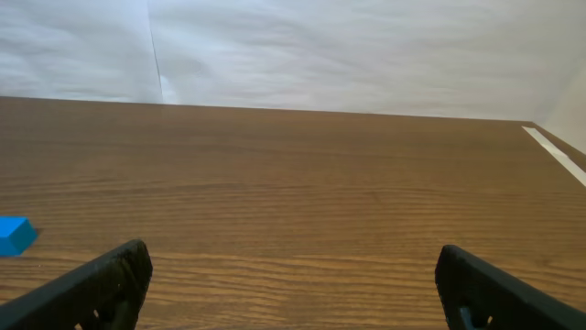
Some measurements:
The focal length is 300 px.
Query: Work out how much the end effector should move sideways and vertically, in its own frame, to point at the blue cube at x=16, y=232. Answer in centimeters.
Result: Left by 26.5 centimeters, down by 11.4 centimeters
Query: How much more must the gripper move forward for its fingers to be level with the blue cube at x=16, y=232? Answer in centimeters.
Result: Approx. 14.3 centimeters
